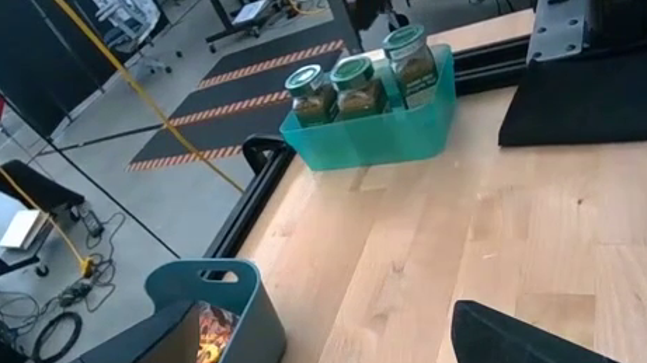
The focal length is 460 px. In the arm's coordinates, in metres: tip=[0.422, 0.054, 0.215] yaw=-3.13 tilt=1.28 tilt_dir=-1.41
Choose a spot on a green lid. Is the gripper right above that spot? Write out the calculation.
Green lid: at (354, 70)
Going straight down, the gripper lands: below the picture
Error right in the picture ≈ 0.029 m
Error up in the picture ≈ 0.417 m
Picture right, in the arm's axes = (cos(yaw), sin(yaw)) = (cos(-3.13), sin(-3.13)) = (-1.000, -0.012)
Picture up, in the arm's axes = (-sin(yaw), cos(yaw)) = (0.012, -1.000)
Move = error right × picture right + error up × picture up = 0.029 × (-1.000, -0.012) + 0.417 × (0.012, -1.000) = (-0.024, -0.417) m
Target = tip + move = (0.422, 0.054) + (-0.024, -0.417) = (0.398, -0.363) m
Length of the move = √((-0.024)² + (-0.417)²) = 0.418 m
Lined up (within 0.02 m)? 0.418 ≥ 0.02, so no
